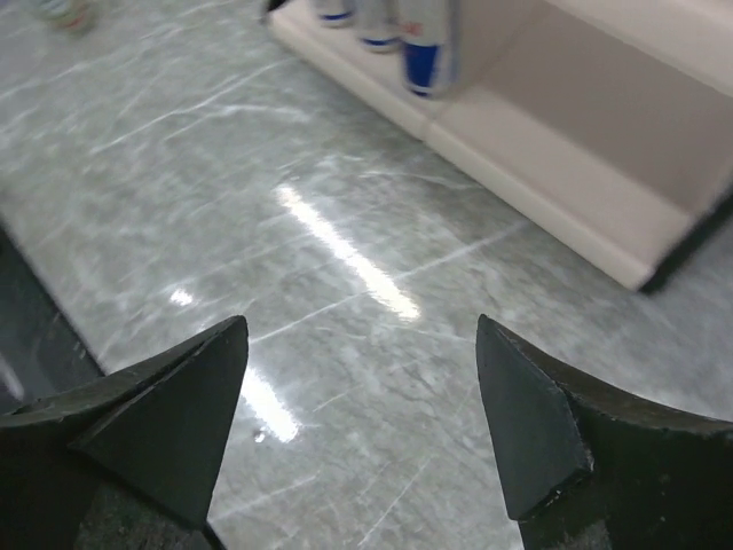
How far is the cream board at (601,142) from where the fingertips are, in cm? 34.5 cm
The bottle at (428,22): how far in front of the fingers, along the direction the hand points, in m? 0.294 m
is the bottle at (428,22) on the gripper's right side yep
